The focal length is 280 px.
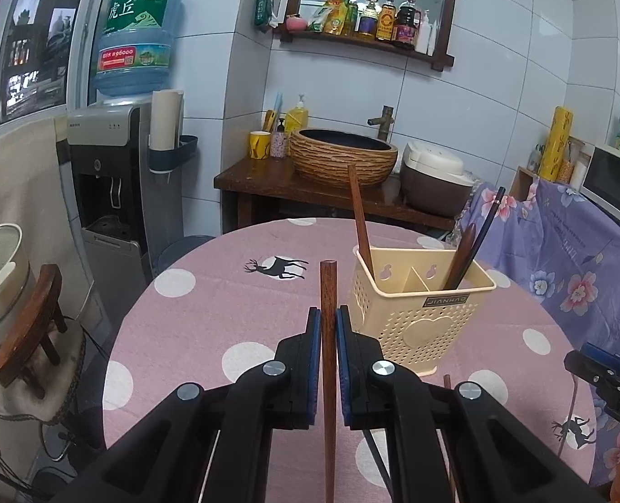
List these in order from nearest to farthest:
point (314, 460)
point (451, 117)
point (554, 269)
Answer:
point (314, 460) < point (554, 269) < point (451, 117)

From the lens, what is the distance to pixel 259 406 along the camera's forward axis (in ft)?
0.214

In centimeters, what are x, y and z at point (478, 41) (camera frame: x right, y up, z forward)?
(73.4, 94.3, 79.9)

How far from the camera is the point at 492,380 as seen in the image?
0.305 m

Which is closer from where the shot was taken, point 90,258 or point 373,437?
point 373,437

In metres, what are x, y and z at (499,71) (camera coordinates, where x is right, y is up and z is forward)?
(0.852, 0.825, 0.852)

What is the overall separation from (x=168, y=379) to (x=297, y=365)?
10.60 inches

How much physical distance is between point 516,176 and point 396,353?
52.81 inches

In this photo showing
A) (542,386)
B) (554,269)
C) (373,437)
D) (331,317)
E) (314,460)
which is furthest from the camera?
(554,269)

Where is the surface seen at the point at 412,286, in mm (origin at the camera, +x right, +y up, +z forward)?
(112, -39, 289)

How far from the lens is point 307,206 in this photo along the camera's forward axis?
1.020 meters

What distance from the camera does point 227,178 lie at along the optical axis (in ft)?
2.763

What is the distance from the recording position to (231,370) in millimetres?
300

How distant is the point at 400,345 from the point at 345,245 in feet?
1.089

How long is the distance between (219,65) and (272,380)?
928 millimetres

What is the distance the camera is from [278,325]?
37.3 cm

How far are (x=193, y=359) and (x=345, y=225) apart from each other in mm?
462

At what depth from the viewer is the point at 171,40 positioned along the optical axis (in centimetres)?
59.7

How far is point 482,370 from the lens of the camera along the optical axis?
12.62 inches

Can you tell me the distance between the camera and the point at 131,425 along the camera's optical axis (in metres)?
0.207

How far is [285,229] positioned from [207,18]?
2.467 ft

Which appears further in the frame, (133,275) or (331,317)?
(133,275)

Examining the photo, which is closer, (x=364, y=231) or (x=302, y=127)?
(x=364, y=231)
